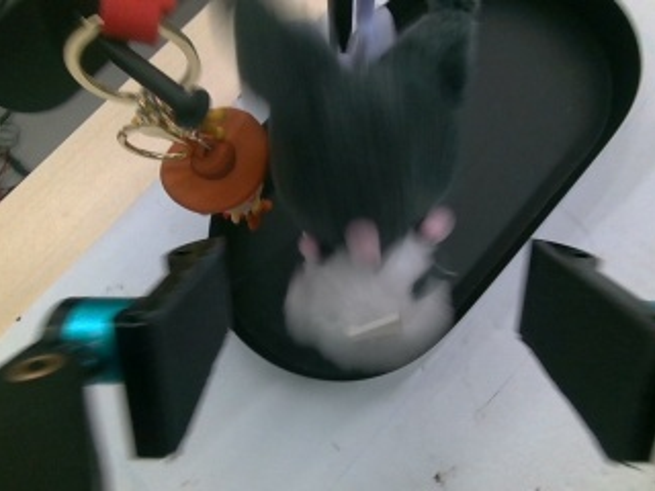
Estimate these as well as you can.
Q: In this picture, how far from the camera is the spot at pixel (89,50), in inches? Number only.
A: 4.0
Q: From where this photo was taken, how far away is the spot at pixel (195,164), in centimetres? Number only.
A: 15.4
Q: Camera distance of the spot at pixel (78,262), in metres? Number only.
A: 0.280
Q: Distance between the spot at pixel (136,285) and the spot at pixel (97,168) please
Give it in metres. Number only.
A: 0.101
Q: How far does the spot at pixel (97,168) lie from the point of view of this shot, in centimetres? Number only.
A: 31.6
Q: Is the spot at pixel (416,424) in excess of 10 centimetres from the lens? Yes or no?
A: Yes.
